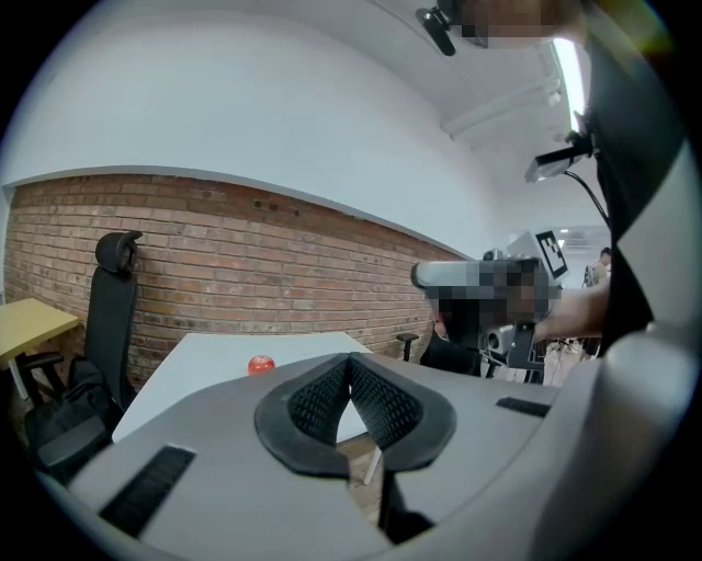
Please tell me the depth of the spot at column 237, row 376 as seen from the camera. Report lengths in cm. 40.7
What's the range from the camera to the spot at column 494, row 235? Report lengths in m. 2.153
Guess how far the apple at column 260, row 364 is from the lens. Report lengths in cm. 39.6
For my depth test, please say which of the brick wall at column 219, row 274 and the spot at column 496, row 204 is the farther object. spot at column 496, row 204
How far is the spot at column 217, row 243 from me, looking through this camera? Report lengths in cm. 63.0
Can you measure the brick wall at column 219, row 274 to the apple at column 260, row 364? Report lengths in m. 0.498
